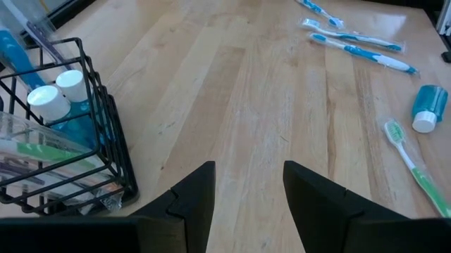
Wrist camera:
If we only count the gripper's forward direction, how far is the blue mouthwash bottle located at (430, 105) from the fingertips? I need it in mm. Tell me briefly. Estimated 208 mm.
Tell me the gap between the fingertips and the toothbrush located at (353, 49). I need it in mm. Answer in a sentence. Distance is 402 mm.
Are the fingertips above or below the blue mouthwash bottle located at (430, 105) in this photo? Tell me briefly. In the photo, the fingertips are below the blue mouthwash bottle located at (430, 105).
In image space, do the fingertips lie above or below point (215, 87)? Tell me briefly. In the picture, the fingertips are below point (215, 87).
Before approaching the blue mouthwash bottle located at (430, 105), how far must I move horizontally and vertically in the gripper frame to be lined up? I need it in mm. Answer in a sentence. You'd move 269 mm to the right and 20 mm down.
